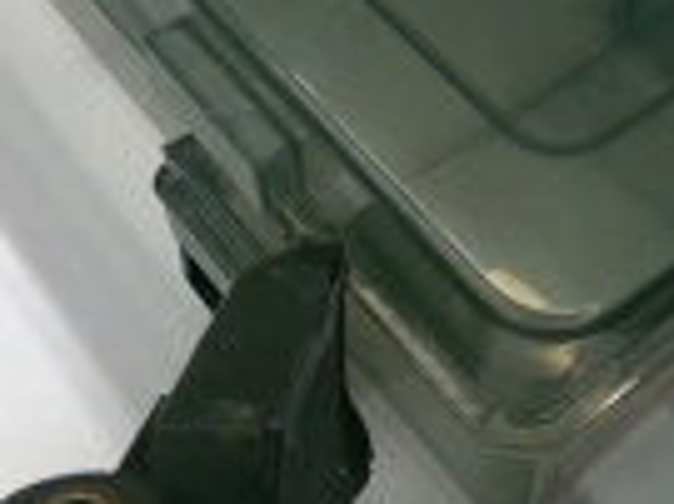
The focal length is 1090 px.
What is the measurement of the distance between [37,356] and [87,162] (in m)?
0.031

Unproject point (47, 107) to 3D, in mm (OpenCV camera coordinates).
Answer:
(-42, -21, 167)

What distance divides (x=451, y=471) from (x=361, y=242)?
49 mm

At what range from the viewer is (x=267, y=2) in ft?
0.311

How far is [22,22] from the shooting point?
176 mm

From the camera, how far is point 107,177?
0.159m

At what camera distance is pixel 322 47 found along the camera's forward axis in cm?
9.2

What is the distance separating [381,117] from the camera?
0.286 feet

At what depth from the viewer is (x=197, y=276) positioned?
0.138m

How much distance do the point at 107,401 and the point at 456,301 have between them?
0.238 feet

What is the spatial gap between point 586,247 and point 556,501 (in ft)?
0.188

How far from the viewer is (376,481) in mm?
131

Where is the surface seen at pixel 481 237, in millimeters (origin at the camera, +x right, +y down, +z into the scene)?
(11, -1, 80)

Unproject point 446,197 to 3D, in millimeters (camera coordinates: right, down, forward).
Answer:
(9, -4, 82)

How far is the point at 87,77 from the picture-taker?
17.0 cm

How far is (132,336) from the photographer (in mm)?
145
